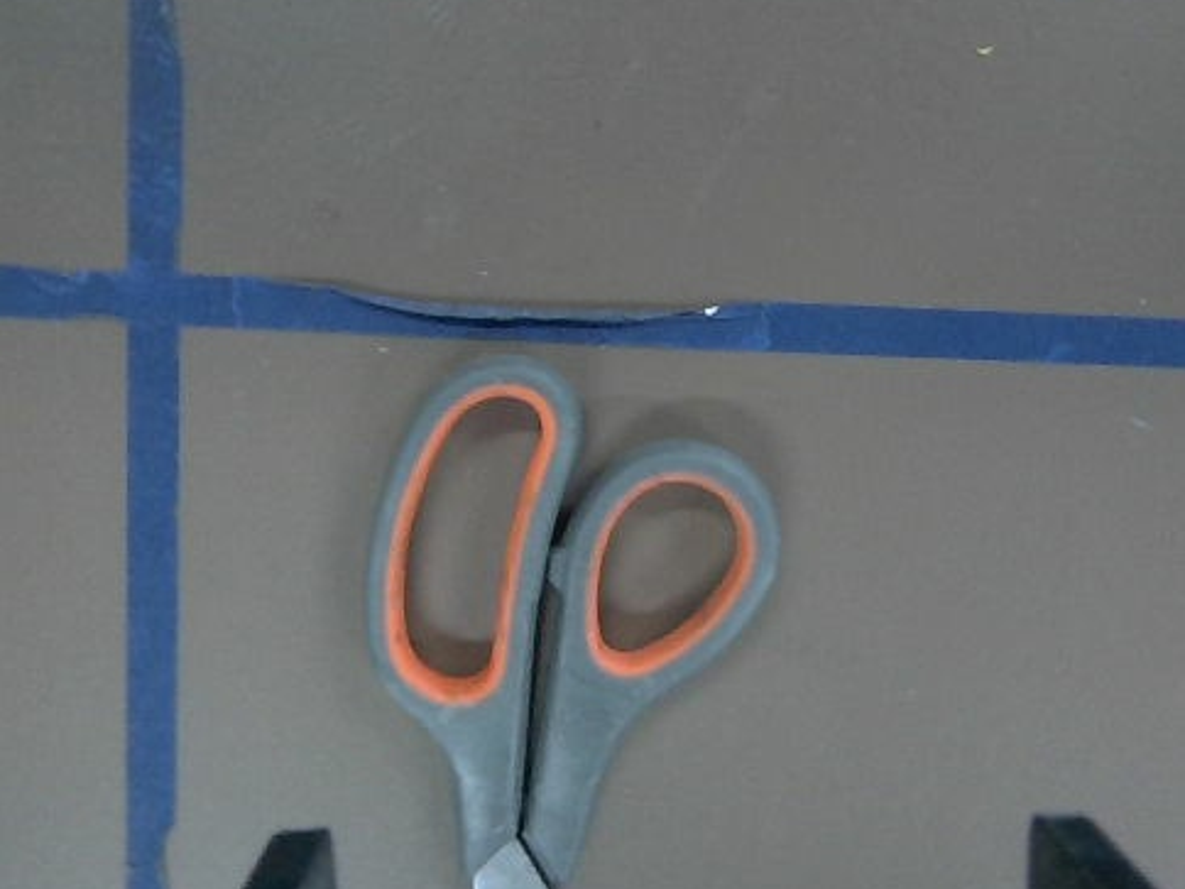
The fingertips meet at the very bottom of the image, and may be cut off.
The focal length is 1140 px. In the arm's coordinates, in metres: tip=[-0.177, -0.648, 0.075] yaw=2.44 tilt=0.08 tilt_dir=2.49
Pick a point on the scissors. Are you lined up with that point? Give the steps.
Scissors: at (527, 757)
Where the gripper would land: (626, 699)
Offset right in the picture ≈ -0.020 m
Offset up in the picture ≈ -0.013 m
Picture right, in the arm's axes = (cos(yaw), sin(yaw)) = (cos(2.44), sin(2.44)) = (-0.764, 0.645)
Picture up, in the arm's axes = (-sin(yaw), cos(yaw)) = (-0.645, -0.764)
Move = offset right * picture right + offset up * picture up = -0.020 * (-0.764, 0.645) + (-0.013) * (-0.645, -0.764) = (0.024, -0.003) m
New position = tip + move = (-0.177, -0.648) + (0.024, -0.003) = (-0.153, -0.651) m
Distance to move = sqrt(0.024^2 + (-0.003)^2) = 0.024 m
Lined up (within 0.02 m)? 0.024 >= 0.02, so no
